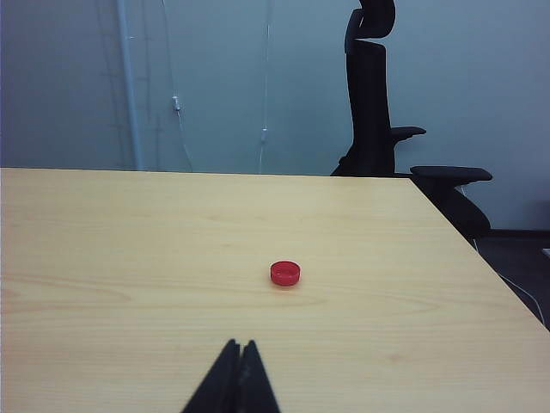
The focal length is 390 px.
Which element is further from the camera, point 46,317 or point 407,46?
point 407,46

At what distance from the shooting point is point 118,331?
34.6cm

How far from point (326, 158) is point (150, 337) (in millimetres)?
1690

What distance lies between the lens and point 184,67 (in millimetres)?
1782

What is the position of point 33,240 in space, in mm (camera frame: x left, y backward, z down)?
(305, -485, 43)

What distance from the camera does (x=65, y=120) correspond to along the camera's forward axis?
185.9cm

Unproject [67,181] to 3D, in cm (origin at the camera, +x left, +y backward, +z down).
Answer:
(36.2, -66.9, -4.0)

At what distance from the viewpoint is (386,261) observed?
46.8cm

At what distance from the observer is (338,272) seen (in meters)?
0.443

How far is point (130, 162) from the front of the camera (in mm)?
1952

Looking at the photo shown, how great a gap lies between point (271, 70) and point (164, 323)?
1.607 meters

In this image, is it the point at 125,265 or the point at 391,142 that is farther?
the point at 391,142

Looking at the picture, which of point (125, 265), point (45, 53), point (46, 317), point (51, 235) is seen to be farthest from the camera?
point (45, 53)

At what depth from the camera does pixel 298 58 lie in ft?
5.825

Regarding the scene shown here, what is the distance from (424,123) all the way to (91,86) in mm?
1574

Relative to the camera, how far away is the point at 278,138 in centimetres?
191.0

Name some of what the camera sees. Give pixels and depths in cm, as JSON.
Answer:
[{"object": "black office chair", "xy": [371, 86], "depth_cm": 122.3}]

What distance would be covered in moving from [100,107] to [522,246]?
7.373ft
